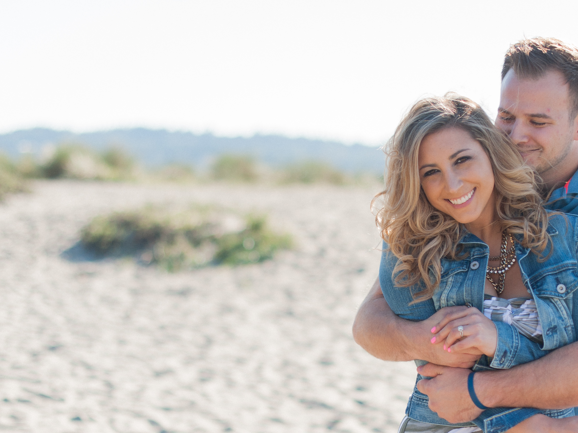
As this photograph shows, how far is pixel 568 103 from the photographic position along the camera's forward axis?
182 cm

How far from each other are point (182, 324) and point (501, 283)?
6.32 metres

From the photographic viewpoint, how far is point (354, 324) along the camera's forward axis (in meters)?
1.93

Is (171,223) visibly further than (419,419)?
Yes

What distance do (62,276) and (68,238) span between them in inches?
63.1

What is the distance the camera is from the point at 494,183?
1804 mm

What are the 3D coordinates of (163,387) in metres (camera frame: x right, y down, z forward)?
(-1.12, 1.54, 6.06)

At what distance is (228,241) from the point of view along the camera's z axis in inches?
404

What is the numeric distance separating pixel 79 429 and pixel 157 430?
58cm

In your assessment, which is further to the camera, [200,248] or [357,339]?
[200,248]

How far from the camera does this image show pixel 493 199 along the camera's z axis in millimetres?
1847

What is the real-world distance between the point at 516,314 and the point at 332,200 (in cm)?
1265

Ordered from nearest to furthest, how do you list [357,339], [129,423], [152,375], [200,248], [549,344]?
[549,344], [357,339], [129,423], [152,375], [200,248]

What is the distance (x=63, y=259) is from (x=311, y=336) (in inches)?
172

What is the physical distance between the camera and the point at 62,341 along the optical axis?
23.1 feet

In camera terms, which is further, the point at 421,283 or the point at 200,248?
the point at 200,248

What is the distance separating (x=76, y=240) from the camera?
421 inches

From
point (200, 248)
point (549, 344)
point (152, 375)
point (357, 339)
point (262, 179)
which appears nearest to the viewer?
point (549, 344)

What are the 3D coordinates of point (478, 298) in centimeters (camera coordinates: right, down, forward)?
(51, 22, 179)

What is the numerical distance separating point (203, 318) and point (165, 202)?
14.2ft

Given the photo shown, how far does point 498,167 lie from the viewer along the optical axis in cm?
178

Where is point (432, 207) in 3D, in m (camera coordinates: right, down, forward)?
(0.40, -0.02, 1.88)

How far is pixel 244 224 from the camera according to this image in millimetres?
10930
